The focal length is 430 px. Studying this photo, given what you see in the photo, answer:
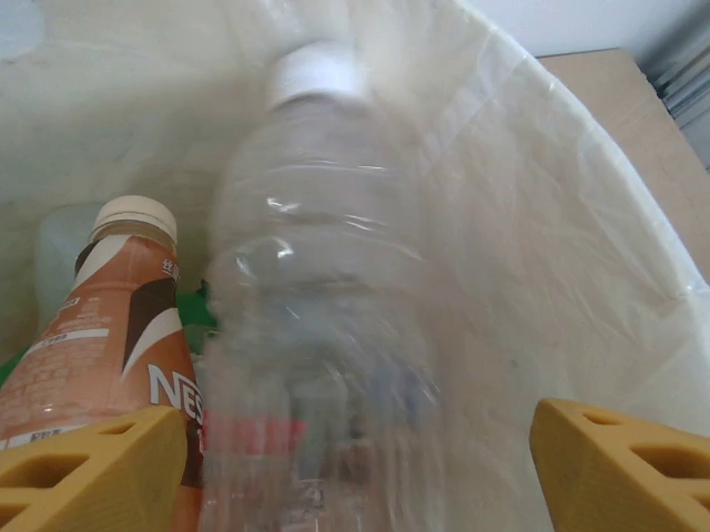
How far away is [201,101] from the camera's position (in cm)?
17.3

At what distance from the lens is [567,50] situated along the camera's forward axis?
23.60 inches

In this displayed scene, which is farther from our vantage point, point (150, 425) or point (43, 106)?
point (43, 106)

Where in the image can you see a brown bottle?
(105, 344)

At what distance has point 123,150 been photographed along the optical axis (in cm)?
18.6

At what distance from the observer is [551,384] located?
146 millimetres

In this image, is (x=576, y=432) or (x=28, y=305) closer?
(x=576, y=432)

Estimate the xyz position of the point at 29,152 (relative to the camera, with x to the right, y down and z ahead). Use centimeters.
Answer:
(-12.5, -4.3, 16.7)

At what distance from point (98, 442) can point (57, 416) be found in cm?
4.2

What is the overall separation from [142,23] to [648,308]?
0.175 meters

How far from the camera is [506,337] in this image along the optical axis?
0.167 metres

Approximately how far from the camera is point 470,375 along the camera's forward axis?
0.186m

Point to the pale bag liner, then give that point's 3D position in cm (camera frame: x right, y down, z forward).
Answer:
[533,255], at (6.1, -0.3, 14.4)

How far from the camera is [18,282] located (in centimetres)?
20.6

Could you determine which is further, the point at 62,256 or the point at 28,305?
the point at 28,305

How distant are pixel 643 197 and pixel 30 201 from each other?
0.740 ft

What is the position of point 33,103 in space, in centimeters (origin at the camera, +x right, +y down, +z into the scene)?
(-11.3, -5.7, 15.3)

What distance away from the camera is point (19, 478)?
0.070 metres

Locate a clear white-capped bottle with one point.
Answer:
[322,333]

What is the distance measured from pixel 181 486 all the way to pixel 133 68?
14.1 centimetres
